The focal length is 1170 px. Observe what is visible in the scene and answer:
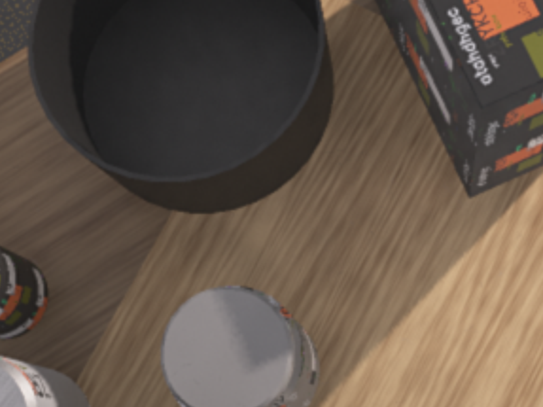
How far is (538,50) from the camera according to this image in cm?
54.3

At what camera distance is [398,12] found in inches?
26.60

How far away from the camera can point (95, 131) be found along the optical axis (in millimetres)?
762

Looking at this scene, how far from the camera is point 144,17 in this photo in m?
0.774

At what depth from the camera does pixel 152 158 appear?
0.753 metres

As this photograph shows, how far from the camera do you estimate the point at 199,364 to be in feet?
1.968

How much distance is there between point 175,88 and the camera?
2.496 feet
